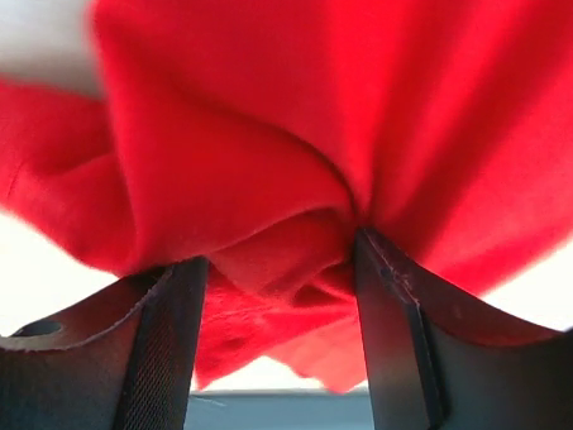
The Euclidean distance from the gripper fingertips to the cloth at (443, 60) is 2.7 in.
